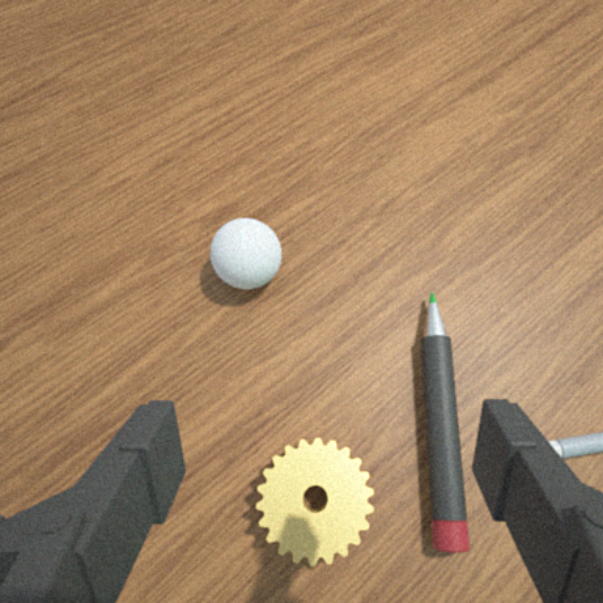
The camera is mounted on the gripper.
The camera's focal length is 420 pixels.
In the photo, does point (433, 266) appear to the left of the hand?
no
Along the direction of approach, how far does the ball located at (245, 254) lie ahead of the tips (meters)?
0.146 m
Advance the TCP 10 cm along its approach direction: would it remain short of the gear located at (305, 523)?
no
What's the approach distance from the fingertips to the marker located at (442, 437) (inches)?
3.8 in
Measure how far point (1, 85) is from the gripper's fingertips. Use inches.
15.4 in
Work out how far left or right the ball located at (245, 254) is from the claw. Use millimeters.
left: 47 mm
